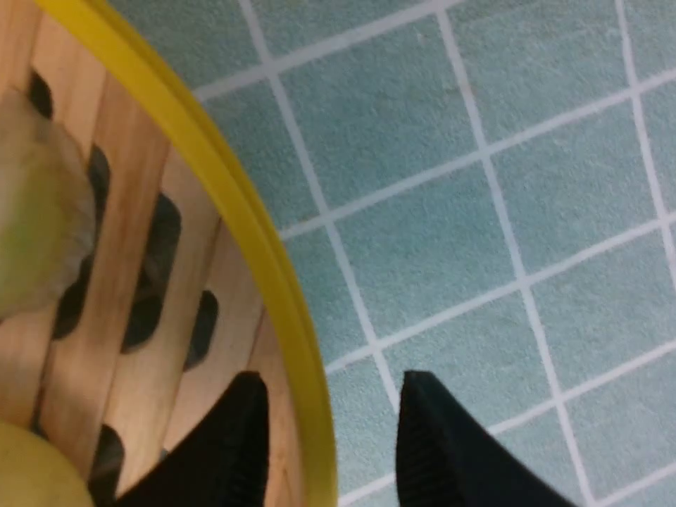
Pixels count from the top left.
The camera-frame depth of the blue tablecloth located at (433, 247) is 17.6 centimetres.
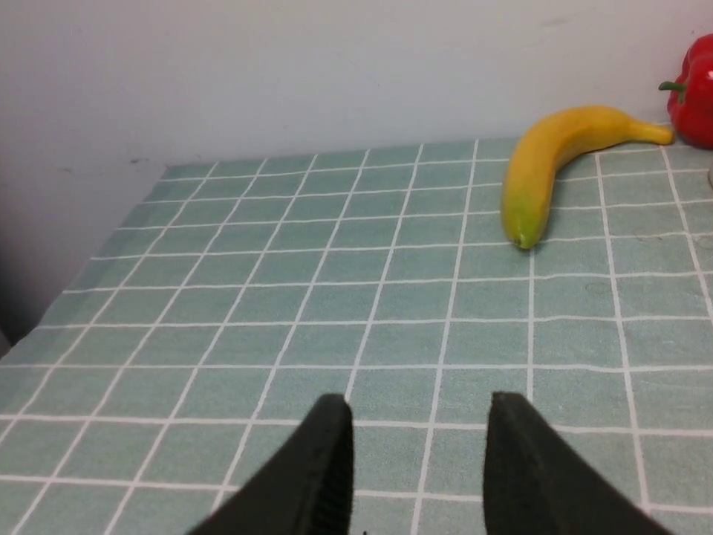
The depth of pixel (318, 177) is 55.9 centimetres.
